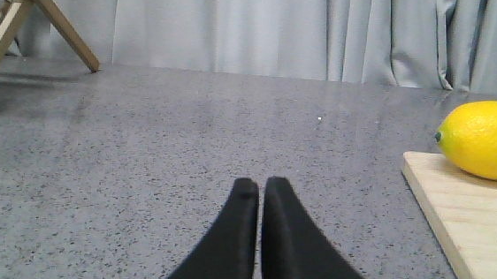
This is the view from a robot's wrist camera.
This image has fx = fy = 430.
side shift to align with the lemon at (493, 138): Right 0.182 m.
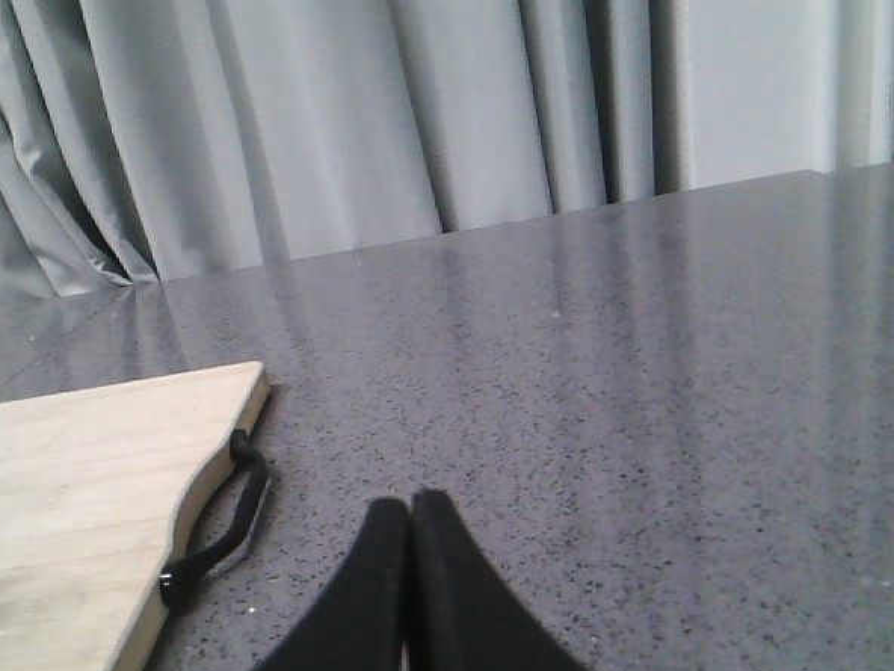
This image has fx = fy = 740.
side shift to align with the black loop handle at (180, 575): Left 0.083 m.
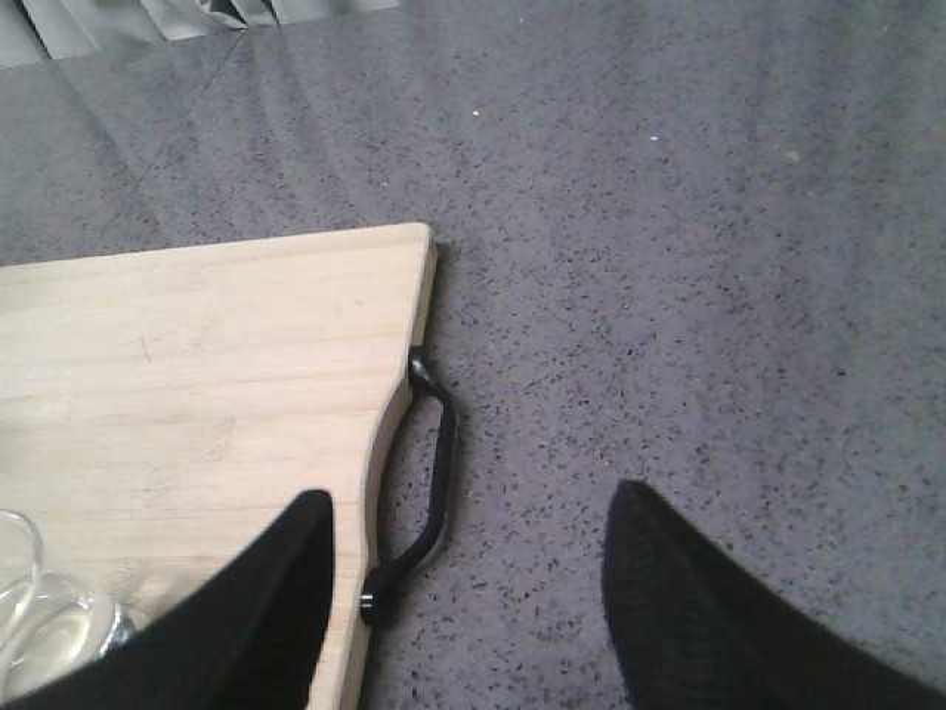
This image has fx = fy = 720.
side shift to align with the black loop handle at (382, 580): Left 0.030 m.
